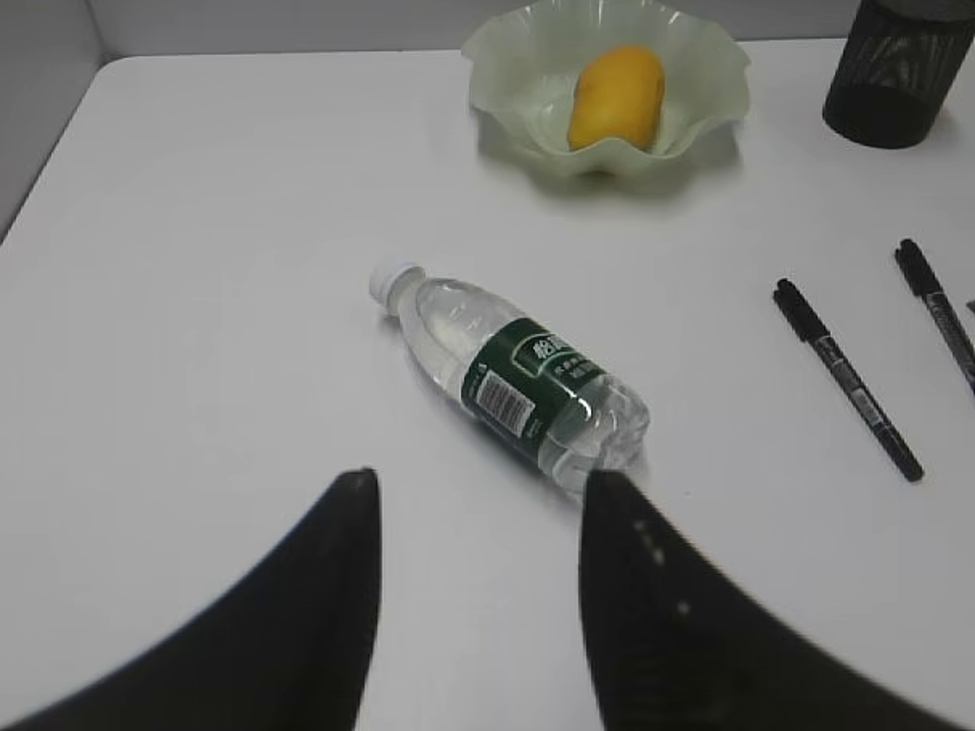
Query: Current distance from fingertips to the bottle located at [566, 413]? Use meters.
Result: 0.251 m
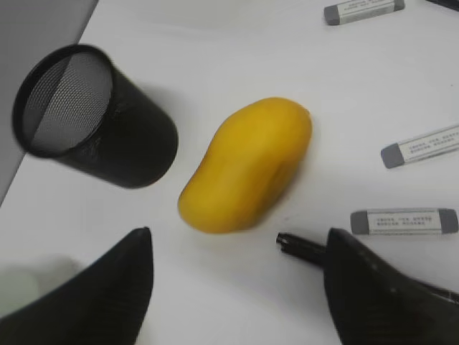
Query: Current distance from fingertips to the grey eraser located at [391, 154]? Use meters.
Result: 0.175 m
